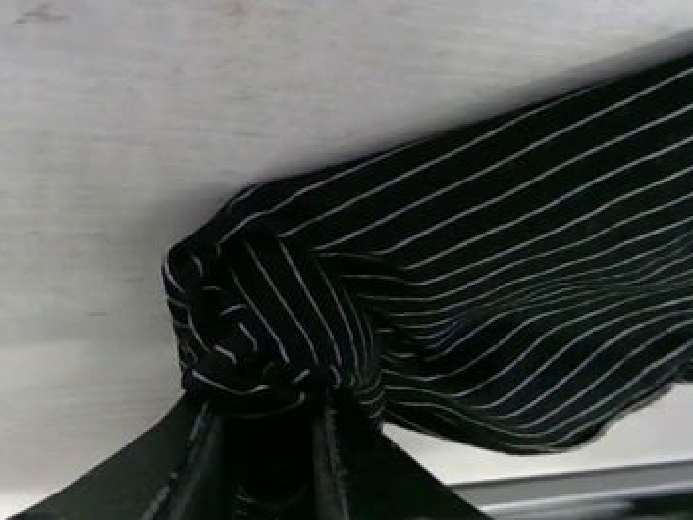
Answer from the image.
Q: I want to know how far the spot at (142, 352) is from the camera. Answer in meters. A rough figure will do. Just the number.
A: 0.16
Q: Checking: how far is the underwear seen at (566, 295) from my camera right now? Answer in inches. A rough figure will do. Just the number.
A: 6
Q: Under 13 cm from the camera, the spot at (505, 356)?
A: No
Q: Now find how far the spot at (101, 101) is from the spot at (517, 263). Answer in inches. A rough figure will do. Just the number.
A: 3
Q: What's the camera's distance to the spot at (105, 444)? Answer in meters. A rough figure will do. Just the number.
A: 0.20
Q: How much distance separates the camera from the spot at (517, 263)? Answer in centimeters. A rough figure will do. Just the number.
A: 14
